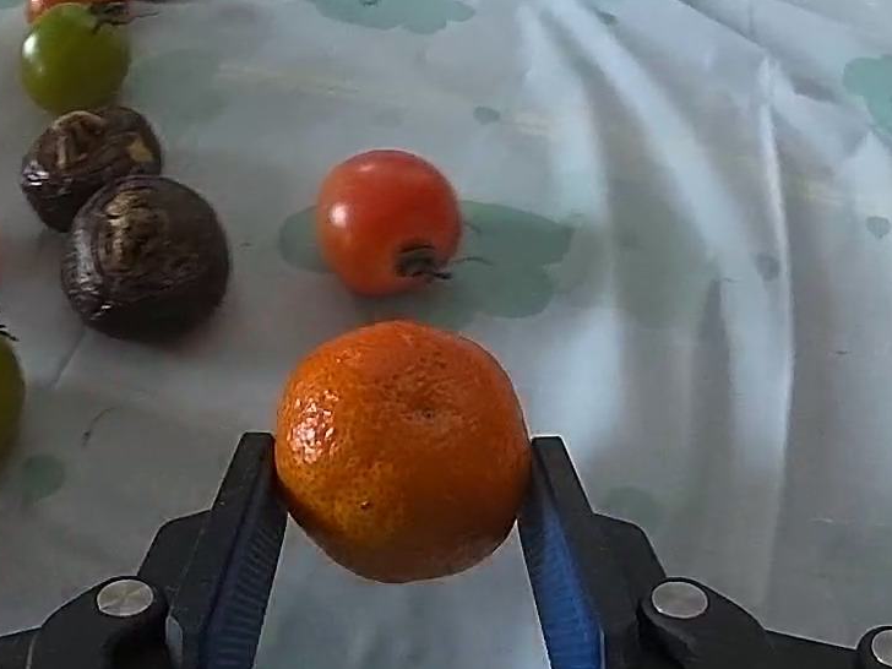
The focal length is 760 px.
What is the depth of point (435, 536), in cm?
10.0
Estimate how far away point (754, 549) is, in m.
0.13
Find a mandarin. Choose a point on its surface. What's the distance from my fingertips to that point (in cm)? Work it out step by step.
Where the fingertips would meet: pixel (403, 467), depth ≈ 12.9 cm
Mandarin: pixel (402, 450), depth ≈ 10.0 cm
Forward = object depth - fingertip depth = 10.0 - 12.9 = -2.9 cm
Right of the fingertips ≈ 0.0 cm
Down from the fingertips ≈ -1.1 cm
Straight-line distance = √(forward² + right² + down²) = √((-2.9)² + 0.0² + (-1.1)²) = 3.1 cm
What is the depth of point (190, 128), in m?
0.22
